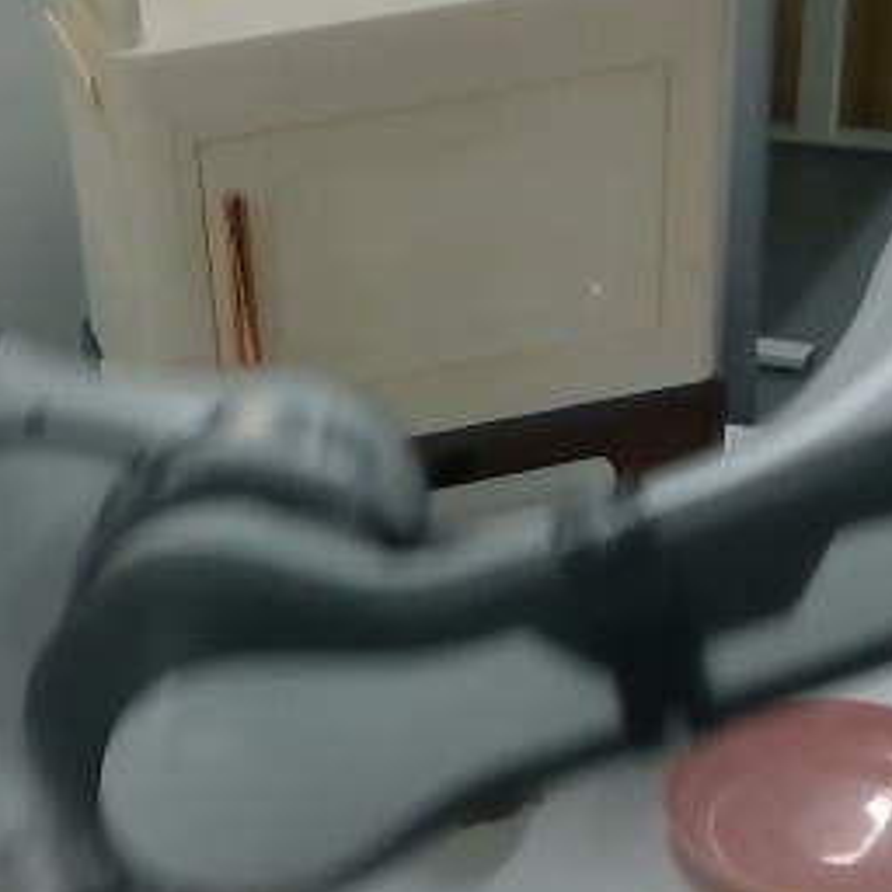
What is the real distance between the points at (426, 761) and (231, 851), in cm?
5.0
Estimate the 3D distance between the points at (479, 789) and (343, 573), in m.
0.061
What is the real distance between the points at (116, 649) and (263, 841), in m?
0.056
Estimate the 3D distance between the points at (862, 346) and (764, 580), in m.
0.063
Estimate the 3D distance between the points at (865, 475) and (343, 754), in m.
0.132
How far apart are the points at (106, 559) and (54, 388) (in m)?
0.062
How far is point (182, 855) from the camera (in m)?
0.497
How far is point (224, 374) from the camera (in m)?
0.582
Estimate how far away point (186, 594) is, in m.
0.485
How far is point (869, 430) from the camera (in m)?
0.476
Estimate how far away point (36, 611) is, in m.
0.577
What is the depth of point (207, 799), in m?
0.487
